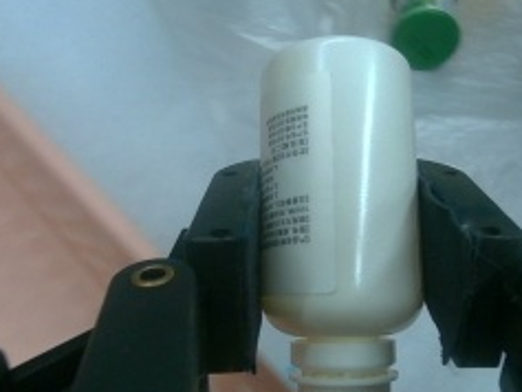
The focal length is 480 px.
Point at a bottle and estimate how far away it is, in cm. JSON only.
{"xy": [340, 177], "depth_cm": 7.7}
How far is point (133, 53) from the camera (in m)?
0.274
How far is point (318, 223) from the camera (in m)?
0.076
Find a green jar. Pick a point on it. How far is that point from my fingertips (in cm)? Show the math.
Where the fingertips would meet: pixel (332, 211), depth ≈ 10.8 cm
Green jar: pixel (428, 12), depth ≈ 26.1 cm
Ahead = object depth − fingertip depth = 26.1 − 10.8 = 15.3 cm
Right of the fingertips ≈ 5.9 cm
Down from the fingertips ≈ -11.6 cm
Distance = √(ahead² + right² + down²) = √(15.3² + 5.9² + (-11.6)²) = 20.1 cm
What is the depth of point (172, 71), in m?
0.271
